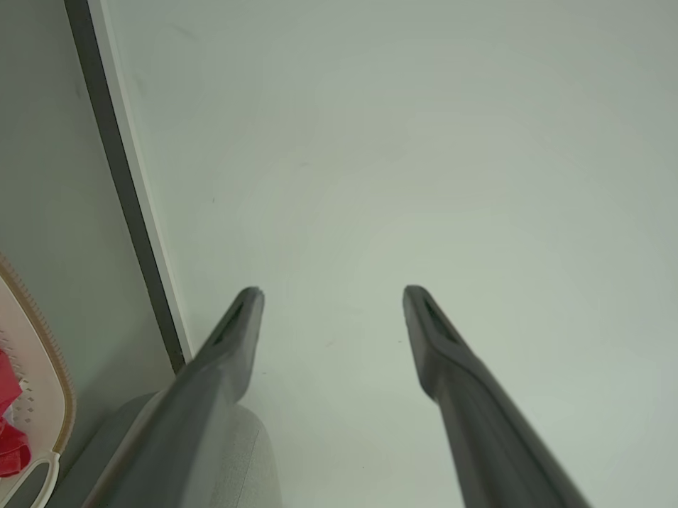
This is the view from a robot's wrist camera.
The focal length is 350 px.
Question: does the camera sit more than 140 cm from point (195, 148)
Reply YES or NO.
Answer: NO

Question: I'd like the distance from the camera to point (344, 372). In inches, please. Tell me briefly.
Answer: From the lens, point (344, 372) is about 34.3 in away.

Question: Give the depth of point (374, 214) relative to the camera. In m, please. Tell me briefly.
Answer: The distance between the lens and point (374, 214) is 0.675 m.

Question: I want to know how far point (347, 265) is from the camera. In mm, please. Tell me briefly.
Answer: Point (347, 265) sits 731 mm from the camera.

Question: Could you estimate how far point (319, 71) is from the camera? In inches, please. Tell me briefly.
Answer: In this image, the depth of point (319, 71) is roughly 22.3 in.

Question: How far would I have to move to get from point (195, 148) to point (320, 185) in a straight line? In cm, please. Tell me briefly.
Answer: Taking depth into account, point (195, 148) and point (320, 185) are 24.1 cm apart.

